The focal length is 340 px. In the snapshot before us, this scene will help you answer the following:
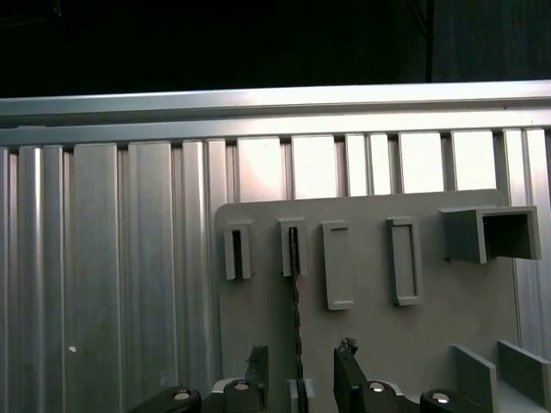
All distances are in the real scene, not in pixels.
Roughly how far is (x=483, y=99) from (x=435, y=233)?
0.109 m

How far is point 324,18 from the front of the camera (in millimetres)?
1080

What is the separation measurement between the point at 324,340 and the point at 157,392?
0.120 m

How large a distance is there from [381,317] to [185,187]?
0.168 metres

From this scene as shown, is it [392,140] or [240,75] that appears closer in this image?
[392,140]

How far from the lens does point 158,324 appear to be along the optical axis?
24.1cm

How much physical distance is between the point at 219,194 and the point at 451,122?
0.180m

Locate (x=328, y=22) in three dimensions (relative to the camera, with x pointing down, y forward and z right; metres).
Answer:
(-0.600, 1.079, 0.173)

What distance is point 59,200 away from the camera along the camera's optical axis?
0.800 feet

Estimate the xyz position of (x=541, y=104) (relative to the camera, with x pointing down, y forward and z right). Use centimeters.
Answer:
(-8.1, 25.6, 20.3)

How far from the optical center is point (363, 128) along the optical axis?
251mm

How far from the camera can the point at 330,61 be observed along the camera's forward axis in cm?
106.9

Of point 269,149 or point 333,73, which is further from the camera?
point 333,73

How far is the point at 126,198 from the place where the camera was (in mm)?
245

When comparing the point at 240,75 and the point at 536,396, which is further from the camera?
the point at 240,75

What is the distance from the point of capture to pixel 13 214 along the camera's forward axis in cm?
24.2

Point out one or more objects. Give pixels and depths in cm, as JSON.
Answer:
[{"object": "flat grey plastic holder plate", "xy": [369, 345], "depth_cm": 23.8}]

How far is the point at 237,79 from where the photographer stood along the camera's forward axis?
1060 mm
